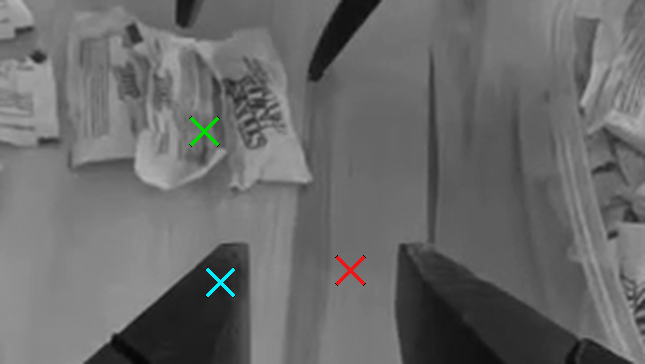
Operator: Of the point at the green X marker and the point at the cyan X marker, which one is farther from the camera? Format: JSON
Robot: {"answer": "point at the green X marker"}
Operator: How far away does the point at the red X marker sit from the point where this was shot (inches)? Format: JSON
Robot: {"answer_in": 9.4}
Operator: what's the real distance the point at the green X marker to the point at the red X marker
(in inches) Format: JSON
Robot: {"answer_in": 2.5}
